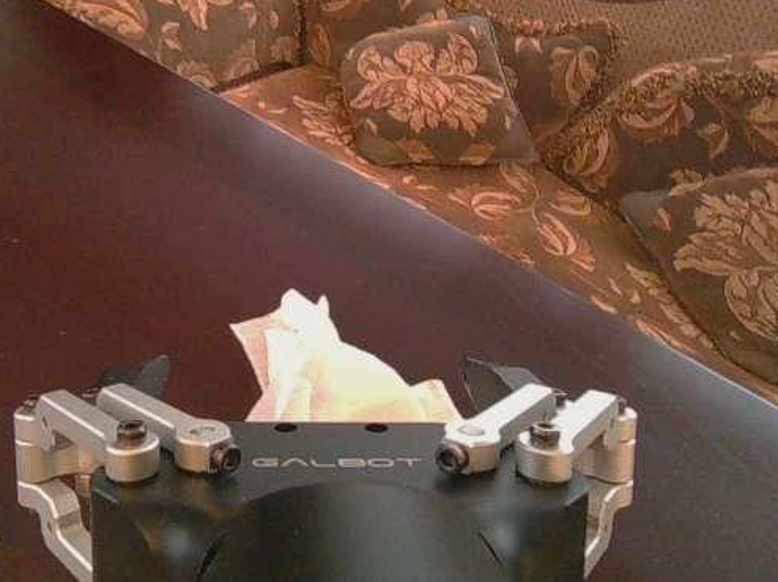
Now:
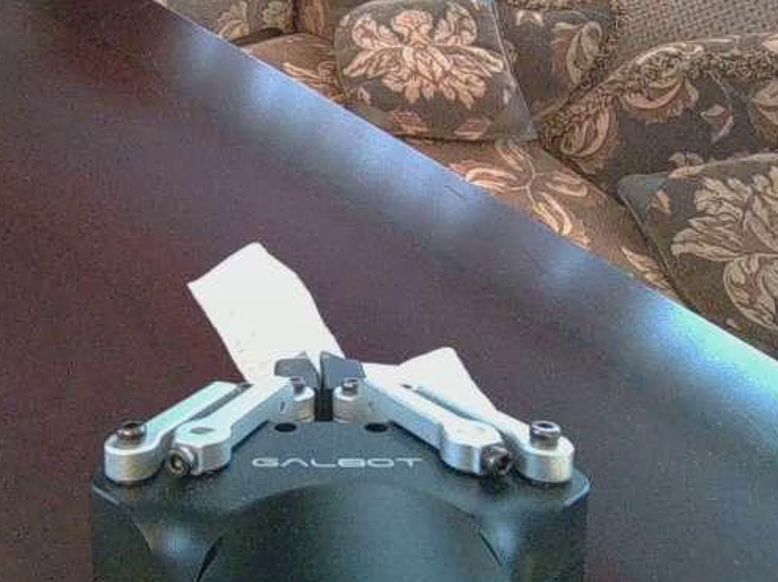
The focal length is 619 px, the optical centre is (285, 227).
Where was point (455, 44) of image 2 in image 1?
[457, 74]
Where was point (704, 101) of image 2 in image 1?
[700, 120]
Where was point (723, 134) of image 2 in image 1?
[720, 151]
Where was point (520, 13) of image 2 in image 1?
[518, 40]
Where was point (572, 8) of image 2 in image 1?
[569, 34]
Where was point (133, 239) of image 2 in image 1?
[179, 305]
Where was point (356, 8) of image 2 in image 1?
[360, 41]
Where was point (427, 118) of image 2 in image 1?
[432, 146]
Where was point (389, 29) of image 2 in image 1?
[393, 61]
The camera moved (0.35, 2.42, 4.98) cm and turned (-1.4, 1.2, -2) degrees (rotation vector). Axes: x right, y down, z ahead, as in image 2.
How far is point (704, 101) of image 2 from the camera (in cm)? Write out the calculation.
Match in image 1: (700, 120)
Lens distortion: small
Without the rotation = (700, 120) rotated by (1.4, -1.2, 2) degrees = (687, 120)
Parallax in y = 120 - 101 = 19 px
Pixels from centre = 120 - 227 = -107 px
Depth = (focal length × move down - pixels from centre × move ahead) / parallax = (619 × 2.42 - (-107) × 4.98) / 19 = (1497.98 - (-532.86)) / 19 = 2030.84 / 19 = 106.9 cm
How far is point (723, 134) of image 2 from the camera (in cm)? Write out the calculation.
Match in image 1: (720, 151)
Lens distortion: small
Without the rotation = (720, 151) rotated by (1.4, -1.2, 2) degrees = (705, 152)
Parallax in x = 705 - 723 = -18 px
Pixels from centre = 705 - 285 = 420 px
Depth = (focal length × move right - pixels from centre × move ahead) / parallax = (619 × 0.35 - 420 × 4.98) / (-18) = (216.65 - 2091.6) / (-18) = -1874.95 / (-18) = 104.2 cm
